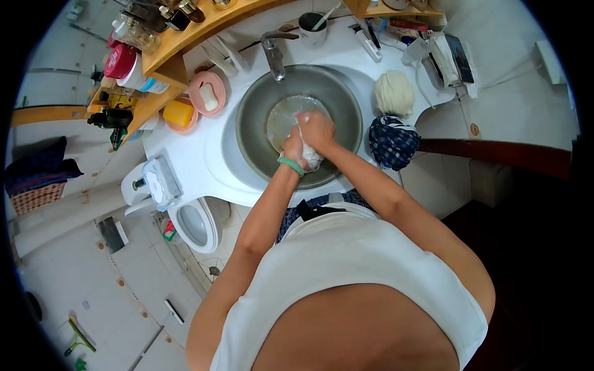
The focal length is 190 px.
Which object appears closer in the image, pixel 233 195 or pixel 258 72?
pixel 258 72

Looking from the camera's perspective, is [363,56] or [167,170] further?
[167,170]

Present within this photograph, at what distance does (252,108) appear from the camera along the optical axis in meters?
0.543

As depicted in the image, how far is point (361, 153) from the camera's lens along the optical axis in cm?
57.7

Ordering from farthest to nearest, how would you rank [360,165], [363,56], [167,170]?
[167,170] > [363,56] > [360,165]

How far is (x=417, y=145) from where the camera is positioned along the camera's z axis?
447 mm

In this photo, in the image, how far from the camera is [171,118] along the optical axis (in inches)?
20.06

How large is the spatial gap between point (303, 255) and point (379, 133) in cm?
38.2

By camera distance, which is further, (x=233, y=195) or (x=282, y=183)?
(x=233, y=195)

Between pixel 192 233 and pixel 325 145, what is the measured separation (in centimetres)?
123.6

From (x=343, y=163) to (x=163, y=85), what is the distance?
462 mm

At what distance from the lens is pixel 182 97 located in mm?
504

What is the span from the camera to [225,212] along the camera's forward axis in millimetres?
1430

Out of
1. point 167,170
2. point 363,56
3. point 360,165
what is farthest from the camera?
point 167,170

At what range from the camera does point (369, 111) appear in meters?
0.569

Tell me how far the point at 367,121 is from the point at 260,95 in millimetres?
351

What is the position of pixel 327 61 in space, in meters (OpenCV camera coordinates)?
(0.095, -0.356, 0.469)

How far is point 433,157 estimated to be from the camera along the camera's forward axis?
129.5 cm

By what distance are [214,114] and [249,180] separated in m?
0.239

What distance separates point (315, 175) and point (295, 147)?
0.563ft

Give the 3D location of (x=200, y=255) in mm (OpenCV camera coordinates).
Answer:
(-969, 739, 1693)

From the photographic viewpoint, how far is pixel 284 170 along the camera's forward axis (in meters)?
0.429

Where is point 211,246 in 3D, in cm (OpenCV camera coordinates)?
(-57.0, 43.5, 118.1)
